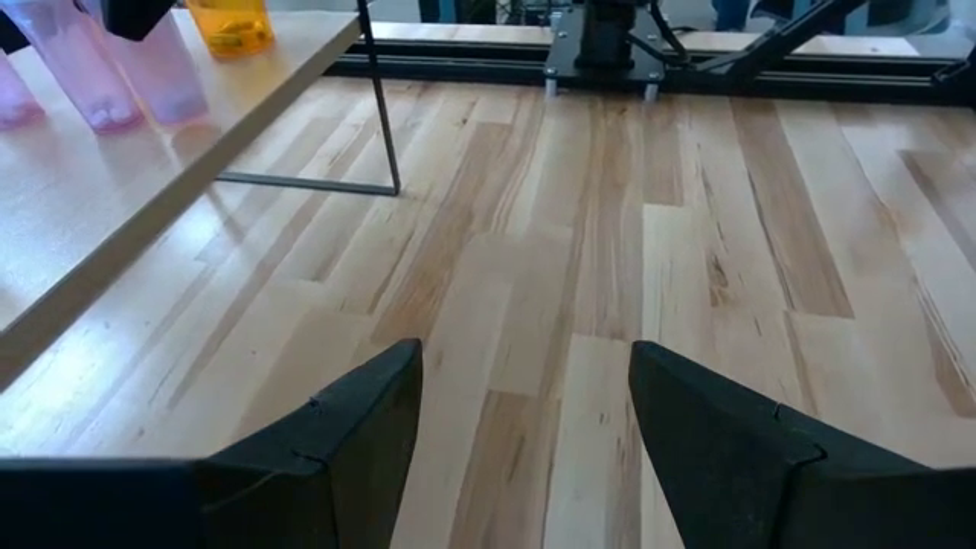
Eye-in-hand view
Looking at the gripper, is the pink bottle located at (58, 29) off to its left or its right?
That's left.
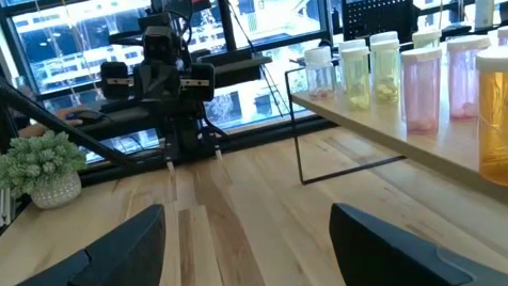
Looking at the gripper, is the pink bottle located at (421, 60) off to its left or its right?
That's right.
